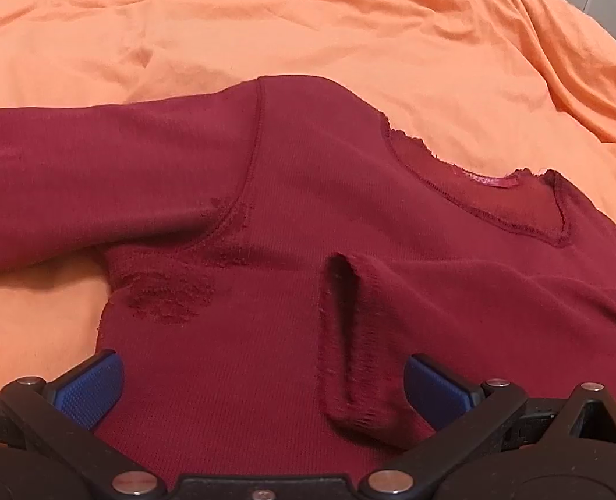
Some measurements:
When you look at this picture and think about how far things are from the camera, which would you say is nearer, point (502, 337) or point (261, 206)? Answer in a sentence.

That would be point (502, 337).

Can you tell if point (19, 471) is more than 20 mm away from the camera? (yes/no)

yes

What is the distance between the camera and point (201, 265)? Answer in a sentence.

Point (201, 265) sits about 182 mm away.

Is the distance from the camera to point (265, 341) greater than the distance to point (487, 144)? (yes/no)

no

